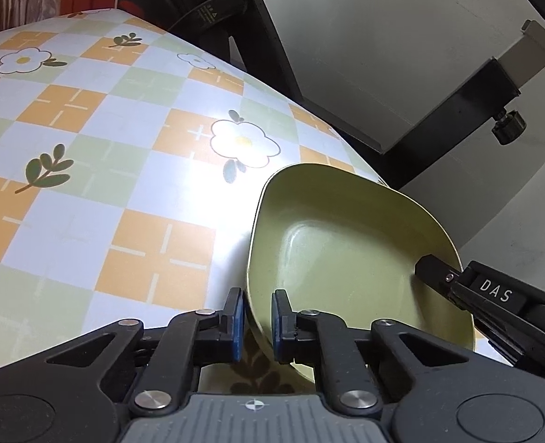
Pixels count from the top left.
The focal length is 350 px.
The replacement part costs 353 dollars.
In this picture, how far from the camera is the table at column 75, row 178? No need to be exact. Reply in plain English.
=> The depth is 0.18m.
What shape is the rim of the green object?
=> Its rim is rounded, like a circle or an oval.
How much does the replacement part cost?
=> It costs 353 dollars.
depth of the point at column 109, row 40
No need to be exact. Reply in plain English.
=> Approximately 0.30m.
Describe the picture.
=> A black gripper is at a plain green dish tipped on its side, over a checked cloth with flowers and leaves on it.
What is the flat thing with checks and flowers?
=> It looks like a patterned tablecloth.
